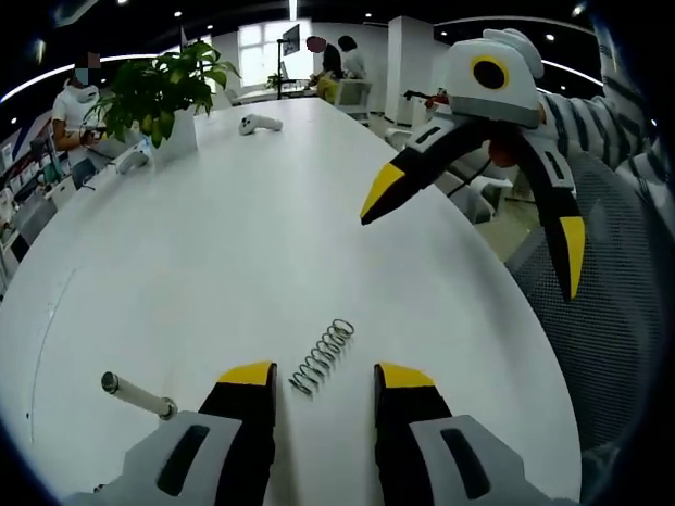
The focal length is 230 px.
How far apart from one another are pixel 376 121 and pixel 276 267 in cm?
502.8

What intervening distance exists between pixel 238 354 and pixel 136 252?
0.20 m

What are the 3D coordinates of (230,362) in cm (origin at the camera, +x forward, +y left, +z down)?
(12.7, 7.0, 7.1)

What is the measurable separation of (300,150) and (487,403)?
46.6 centimetres

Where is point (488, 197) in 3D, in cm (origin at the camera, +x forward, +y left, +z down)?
(86.0, -68.6, -25.7)

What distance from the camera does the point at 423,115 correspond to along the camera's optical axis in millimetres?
3004

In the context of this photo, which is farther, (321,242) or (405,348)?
(321,242)

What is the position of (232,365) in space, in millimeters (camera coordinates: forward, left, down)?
(126, 68, 73)

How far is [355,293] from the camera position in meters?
0.17

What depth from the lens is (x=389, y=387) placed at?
0.09 meters

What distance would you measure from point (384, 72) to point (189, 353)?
5.65 metres

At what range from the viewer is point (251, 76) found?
148.00 inches

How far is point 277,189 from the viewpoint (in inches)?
11.56

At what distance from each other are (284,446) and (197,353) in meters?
0.09

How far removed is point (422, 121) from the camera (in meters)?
3.08

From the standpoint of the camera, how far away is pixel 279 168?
346 millimetres

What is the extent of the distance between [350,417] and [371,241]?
0.15 meters

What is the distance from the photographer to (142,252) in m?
0.20

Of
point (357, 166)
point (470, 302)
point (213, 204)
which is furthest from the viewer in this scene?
point (357, 166)

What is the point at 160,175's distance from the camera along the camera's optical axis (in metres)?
0.38

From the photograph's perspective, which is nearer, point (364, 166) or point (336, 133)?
point (364, 166)

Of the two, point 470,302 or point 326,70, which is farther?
point 326,70

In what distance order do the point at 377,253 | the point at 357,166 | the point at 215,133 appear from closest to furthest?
the point at 377,253 → the point at 357,166 → the point at 215,133
